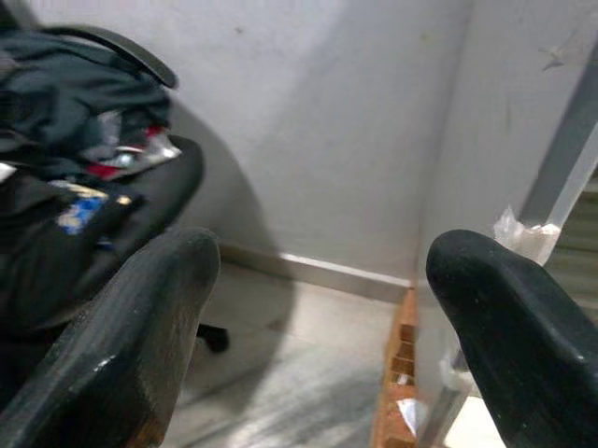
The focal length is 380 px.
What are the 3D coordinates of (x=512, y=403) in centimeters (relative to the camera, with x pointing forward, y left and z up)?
(6.9, -3.8, -3.3)

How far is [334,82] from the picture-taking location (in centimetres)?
69.3

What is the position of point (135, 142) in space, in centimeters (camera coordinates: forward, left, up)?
(65.6, 28.7, 14.2)

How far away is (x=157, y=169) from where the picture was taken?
670mm

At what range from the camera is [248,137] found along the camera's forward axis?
0.826 metres

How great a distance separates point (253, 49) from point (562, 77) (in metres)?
0.589

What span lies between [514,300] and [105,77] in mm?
721

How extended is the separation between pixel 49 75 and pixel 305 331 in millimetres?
724

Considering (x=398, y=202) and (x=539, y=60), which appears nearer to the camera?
(x=539, y=60)

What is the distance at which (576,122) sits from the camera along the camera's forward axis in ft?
0.700

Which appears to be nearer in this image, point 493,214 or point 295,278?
point 493,214

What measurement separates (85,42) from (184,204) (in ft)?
1.207

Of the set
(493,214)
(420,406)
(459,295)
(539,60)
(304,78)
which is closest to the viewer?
(459,295)

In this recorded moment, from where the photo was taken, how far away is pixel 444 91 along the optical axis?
0.641 metres

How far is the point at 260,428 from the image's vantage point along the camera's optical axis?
790mm

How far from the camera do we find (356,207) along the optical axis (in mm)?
853

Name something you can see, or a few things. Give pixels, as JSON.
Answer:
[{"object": "office chair", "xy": [176, 183]}]

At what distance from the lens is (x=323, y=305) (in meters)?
0.987
